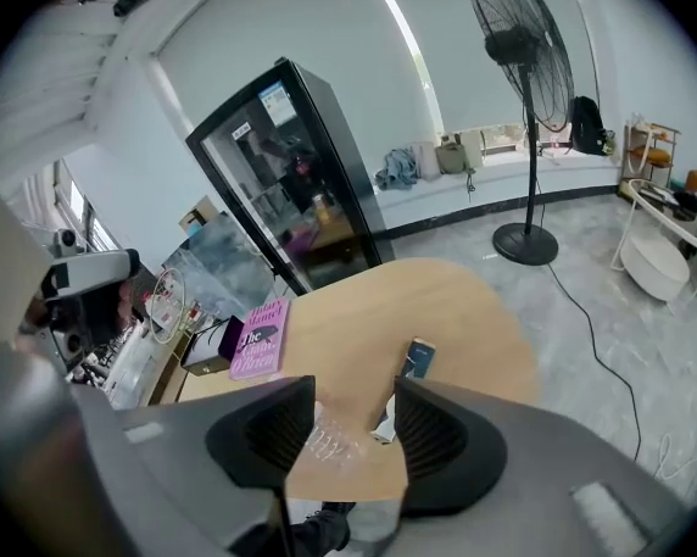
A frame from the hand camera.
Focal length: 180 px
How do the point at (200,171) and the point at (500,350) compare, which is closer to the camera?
The point at (500,350) is nearer.
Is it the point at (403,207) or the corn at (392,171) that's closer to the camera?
I can't tell, because I don't see any corn.
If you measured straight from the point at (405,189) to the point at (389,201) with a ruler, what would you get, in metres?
Looks like 0.139m.
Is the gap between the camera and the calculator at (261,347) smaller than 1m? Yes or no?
No calculator in view, so I can't say.
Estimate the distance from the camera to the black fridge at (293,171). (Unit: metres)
The camera is 0.489m from the black fridge at (293,171).
